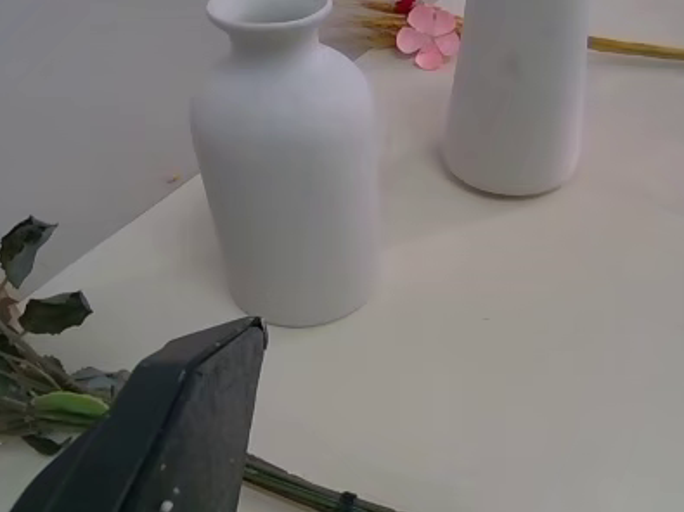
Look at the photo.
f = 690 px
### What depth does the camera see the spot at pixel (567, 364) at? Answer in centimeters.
28.9

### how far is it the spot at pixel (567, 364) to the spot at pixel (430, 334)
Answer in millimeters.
63

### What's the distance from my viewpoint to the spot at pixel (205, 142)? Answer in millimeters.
272

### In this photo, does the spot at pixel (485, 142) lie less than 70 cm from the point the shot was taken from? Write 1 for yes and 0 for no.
1

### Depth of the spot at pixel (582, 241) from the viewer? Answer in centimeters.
35.1

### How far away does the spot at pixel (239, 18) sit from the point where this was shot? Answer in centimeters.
26.4

